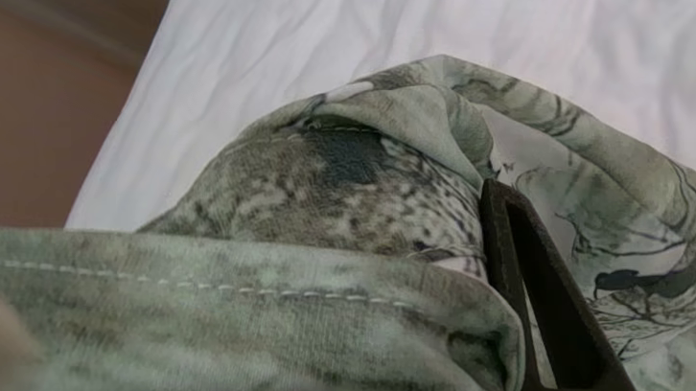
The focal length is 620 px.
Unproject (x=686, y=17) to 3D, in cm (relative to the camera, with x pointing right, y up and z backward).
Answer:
(17.1, 9.0, -29.6)

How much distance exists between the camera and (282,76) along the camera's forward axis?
1.847 ft

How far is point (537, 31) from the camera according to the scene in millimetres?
367

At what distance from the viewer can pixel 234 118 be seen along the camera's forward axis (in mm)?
597

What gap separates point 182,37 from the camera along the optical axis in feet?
2.438

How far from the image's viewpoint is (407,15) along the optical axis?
463 millimetres

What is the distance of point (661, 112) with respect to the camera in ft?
0.948

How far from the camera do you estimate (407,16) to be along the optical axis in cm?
46.2

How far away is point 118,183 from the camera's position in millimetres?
730

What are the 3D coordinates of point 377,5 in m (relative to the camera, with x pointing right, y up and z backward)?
(0.024, 0.150, -0.496)

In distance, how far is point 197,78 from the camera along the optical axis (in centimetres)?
68.2
